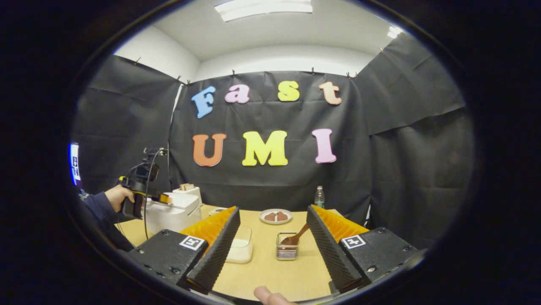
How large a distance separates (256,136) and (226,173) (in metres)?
0.41

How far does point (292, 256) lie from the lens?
329 mm

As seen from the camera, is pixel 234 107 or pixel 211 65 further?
pixel 211 65

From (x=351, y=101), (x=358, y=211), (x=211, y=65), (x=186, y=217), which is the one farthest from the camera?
(x=211, y=65)

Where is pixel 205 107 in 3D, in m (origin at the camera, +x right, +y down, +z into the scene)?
(-0.618, -0.496, 1.071)

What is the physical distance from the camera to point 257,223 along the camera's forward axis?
0.68m

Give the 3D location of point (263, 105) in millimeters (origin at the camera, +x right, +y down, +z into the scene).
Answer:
(-72, -491, 1103)

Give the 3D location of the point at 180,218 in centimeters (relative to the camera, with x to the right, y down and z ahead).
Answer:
(-34.0, 26.5, 36.6)

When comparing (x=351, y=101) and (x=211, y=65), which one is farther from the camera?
(x=211, y=65)

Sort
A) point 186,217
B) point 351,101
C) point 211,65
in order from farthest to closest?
1. point 211,65
2. point 351,101
3. point 186,217

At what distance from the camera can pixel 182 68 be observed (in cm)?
122.6

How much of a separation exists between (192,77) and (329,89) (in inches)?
78.21

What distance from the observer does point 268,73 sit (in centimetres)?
112.8

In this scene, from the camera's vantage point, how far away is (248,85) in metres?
1.12

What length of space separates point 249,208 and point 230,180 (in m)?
0.28

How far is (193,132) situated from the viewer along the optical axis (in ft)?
3.37

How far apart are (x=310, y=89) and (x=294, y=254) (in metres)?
1.36

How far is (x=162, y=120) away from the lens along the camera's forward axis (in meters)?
0.91

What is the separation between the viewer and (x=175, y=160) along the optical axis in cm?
94.6

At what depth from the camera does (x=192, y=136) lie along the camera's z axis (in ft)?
3.36

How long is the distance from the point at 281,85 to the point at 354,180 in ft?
3.74

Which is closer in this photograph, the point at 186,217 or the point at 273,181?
the point at 186,217

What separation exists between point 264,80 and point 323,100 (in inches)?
23.55
